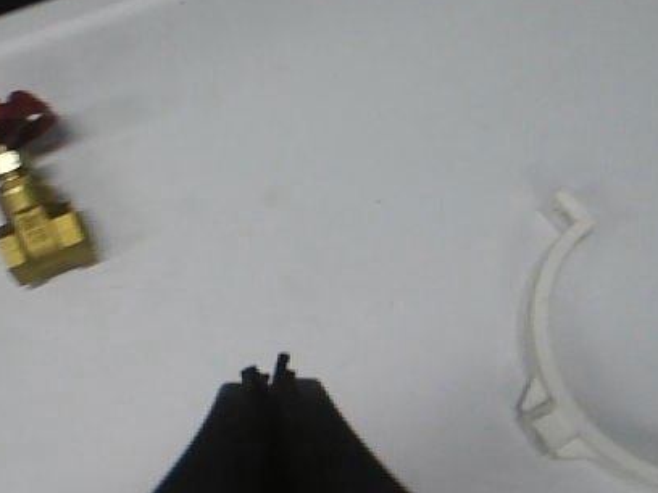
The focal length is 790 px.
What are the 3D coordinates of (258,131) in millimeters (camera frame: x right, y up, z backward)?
(-32, 53, -363)

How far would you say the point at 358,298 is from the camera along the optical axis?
340 mm

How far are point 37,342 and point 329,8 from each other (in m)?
0.207

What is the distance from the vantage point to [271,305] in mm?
337

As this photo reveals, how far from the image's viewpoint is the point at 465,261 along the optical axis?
0.348m

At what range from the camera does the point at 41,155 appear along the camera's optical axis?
351mm

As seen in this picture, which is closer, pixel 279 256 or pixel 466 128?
pixel 279 256

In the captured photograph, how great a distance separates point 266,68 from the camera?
37.3 cm

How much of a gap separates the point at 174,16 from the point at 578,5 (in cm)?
19.4

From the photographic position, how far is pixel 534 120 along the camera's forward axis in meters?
0.372

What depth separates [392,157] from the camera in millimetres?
362

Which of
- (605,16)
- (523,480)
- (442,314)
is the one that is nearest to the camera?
(523,480)

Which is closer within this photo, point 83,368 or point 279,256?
point 83,368

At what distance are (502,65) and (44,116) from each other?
0.210 m

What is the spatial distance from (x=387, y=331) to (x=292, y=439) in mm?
237

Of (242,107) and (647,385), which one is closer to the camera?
(647,385)

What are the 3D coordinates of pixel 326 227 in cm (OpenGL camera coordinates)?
(-0.1, 0.8, -34.9)

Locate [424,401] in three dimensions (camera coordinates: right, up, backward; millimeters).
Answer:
(39, -64, -327)

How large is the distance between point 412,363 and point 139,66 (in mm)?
186

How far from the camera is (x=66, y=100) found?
0.360m

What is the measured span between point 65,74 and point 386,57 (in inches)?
5.96

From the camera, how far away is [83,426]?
0.315 meters

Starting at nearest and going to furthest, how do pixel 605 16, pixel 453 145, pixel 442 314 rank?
1. pixel 442 314
2. pixel 453 145
3. pixel 605 16
